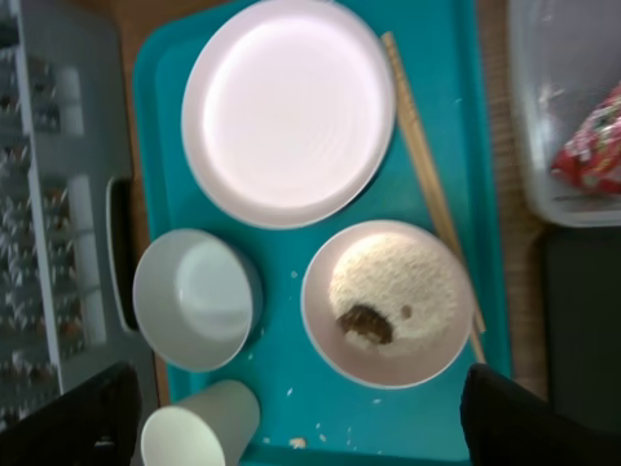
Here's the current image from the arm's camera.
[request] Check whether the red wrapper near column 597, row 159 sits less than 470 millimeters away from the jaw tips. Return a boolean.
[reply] true
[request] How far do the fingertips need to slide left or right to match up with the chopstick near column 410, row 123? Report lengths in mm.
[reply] That's 83 millimeters right.
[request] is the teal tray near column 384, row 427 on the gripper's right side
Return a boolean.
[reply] true
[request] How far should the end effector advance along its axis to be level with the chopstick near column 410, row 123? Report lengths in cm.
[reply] Roughly 25.4 centimeters ahead of the tips.
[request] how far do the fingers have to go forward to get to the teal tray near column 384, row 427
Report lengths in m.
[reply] Still 0.177 meters.
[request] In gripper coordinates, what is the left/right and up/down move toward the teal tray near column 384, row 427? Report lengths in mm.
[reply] Go 70 millimeters right and 222 millimeters down.
